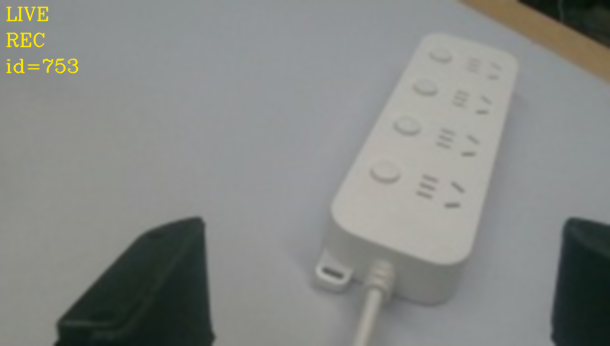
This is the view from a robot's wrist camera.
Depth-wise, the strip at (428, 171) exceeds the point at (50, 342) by 5 centimeters.
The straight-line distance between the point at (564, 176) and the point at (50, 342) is 29 centimeters.
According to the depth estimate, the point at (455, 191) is 26 centimeters from the camera.
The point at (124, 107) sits 34 centimeters from the camera.
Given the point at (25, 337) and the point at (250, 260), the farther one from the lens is the point at (250, 260).
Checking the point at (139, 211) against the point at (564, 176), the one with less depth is the point at (139, 211).
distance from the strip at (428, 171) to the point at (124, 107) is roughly 19 centimeters
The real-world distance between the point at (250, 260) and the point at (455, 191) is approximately 11 centimeters.
